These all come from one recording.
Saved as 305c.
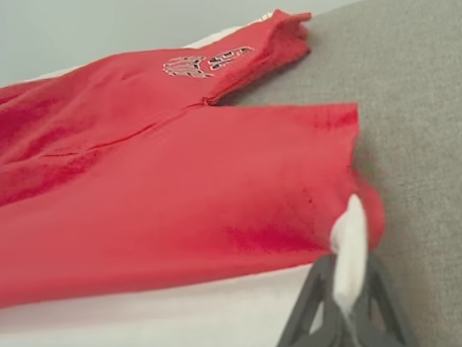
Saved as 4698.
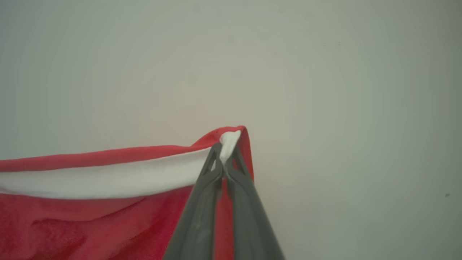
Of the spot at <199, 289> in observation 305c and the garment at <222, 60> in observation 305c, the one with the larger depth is the garment at <222, 60> in observation 305c.
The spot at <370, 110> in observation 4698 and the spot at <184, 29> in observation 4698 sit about 278 mm from each other.
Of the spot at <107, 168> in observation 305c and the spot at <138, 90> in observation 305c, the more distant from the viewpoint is the spot at <138, 90> in observation 305c.
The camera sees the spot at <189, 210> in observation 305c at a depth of 189 mm.
